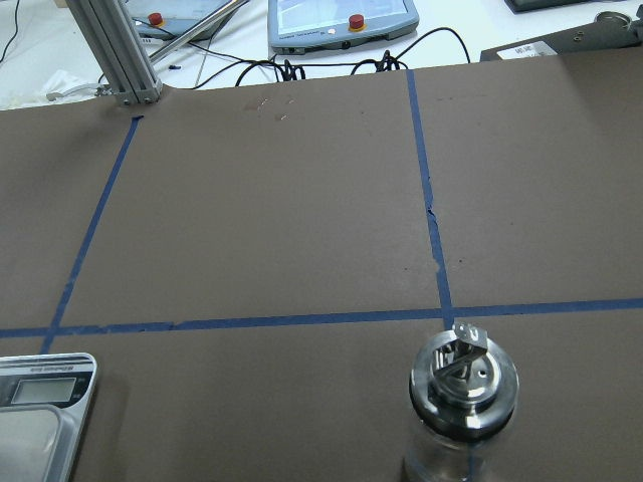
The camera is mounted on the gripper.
From the camera's point of view, is the surface at [611, 426] or the surface at [347, 26] farther away?
A) the surface at [347, 26] B) the surface at [611, 426]
A

What's the as-the-crow-flies distance from the surface at [491, 437] to the surface at [347, 26]?
A) 159.7 centimeters B) 45.3 centimeters C) 24.2 centimeters D) 85.1 centimeters
D

Camera-to-surface at [128, 192] range?
A) 58.4 centimeters B) 127.9 centimeters
A

Check whether the distance from the camera to the surface at [332, 168] exceeds 40 centimeters.
A) Yes B) No
A

Distance, the surface at [611, 426] to the surface at [332, 168]?
A) 82.2 centimeters B) 37.7 centimeters C) 55.7 centimeters
B

